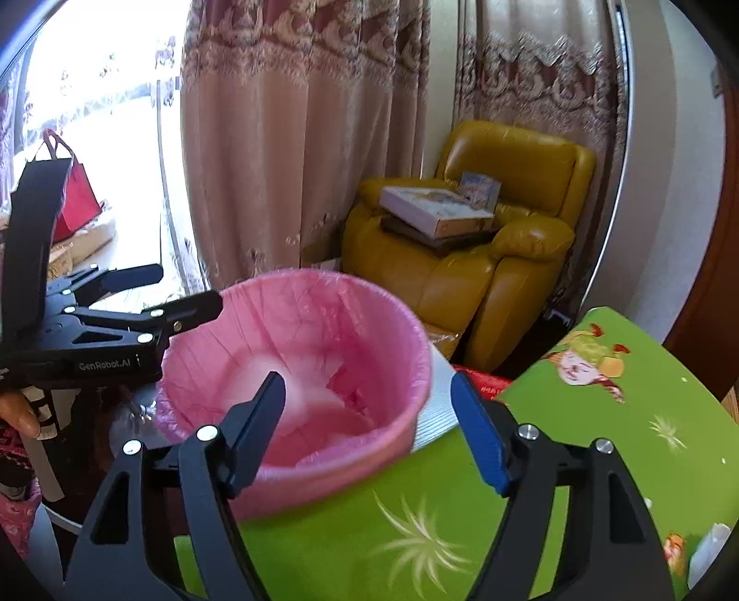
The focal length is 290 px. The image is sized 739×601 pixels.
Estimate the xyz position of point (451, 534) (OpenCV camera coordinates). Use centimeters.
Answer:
(5.1, 14.4, 12.9)

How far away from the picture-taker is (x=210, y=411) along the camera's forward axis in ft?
0.817

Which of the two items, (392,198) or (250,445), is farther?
(392,198)

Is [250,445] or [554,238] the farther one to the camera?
[554,238]

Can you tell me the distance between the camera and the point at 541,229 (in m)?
0.782

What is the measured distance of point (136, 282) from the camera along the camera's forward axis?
178mm

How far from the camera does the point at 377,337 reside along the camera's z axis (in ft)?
0.993

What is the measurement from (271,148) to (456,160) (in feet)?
3.237

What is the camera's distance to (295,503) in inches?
5.87

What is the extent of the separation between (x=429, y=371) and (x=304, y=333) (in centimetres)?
19.4

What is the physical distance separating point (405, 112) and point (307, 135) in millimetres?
568

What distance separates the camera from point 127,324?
3.96 inches

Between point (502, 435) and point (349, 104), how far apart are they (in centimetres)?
135.0

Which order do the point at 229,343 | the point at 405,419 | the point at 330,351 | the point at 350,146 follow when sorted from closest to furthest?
the point at 405,419, the point at 229,343, the point at 330,351, the point at 350,146

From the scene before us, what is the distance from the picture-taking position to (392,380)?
0.933ft

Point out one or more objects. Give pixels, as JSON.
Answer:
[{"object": "bench", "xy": [623, 444]}, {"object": "red bag", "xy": [76, 193]}]

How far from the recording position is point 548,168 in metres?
1.021

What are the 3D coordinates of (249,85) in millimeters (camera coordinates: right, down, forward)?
(-405, -738, 687)
